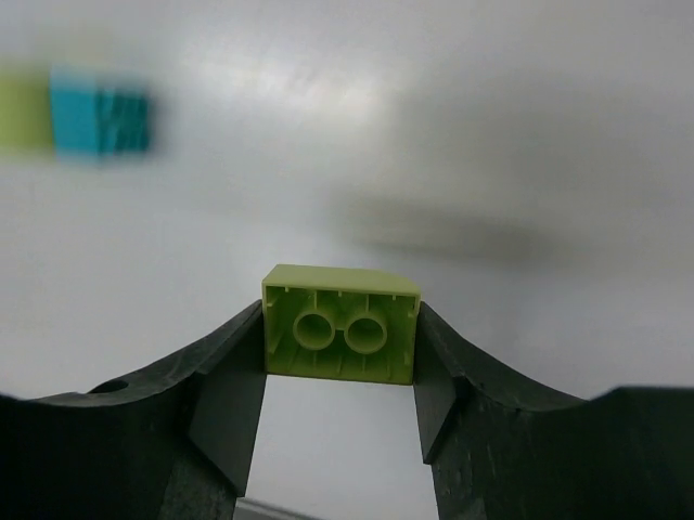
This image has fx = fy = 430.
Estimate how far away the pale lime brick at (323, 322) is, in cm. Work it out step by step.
Actual size ~ 4.5 cm
Endpoints: (264, 318), (415, 330)
Size in pixels = sqrt((415 - 264)**2 + (330 - 318)**2) = 151 px
Distance = focal length * actual size / size in pixels = 430 * 4.5 / 151 = 12.8 cm
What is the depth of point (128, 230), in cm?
20.3
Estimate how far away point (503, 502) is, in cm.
6.3
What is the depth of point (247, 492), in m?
0.24
